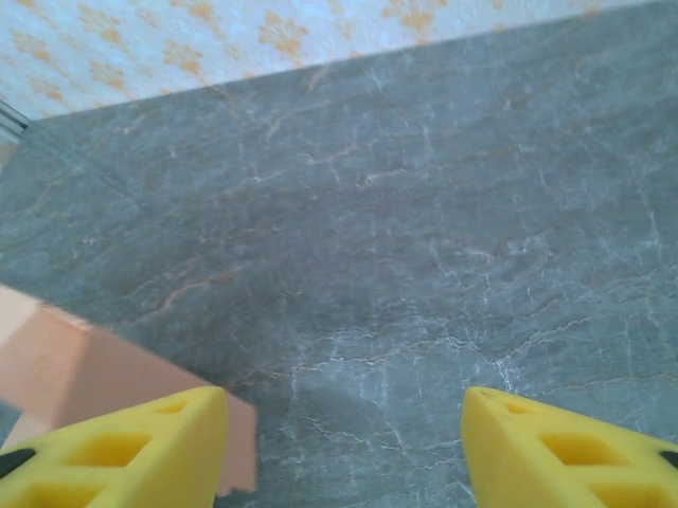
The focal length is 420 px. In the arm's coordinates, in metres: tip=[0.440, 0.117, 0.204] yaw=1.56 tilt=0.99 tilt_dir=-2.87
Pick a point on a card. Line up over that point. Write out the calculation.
Card: pixel (75, 370)
Going straight down, the gripper lands at: (469, 443)
Error right in the image ≈ -0.140 m
Error up in the image ≈ 0.024 m
Image right, in the arm's axes = (cos(yaw), sin(yaw)) = (cos(1.56), sin(1.56)) = (0.011, 1.000)
Image up, in the arm's axes = (-sin(yaw), cos(yaw)) = (-1.000, 0.011)
Move = error right × image right + error up × image up = -0.140 × (0.011, 1.000) + 0.024 × (-1.000, 0.011) = (-0.026, -0.140) m
Goal = tip + move = (0.440, 0.117) + (-0.026, -0.140) = (0.414, -0.023) m
Distance to move = √((-0.026)² + (-0.140)²) = 0.142 m
Lined up before the move (within 0.02 m)? 0.142 ≥ 0.02, so no
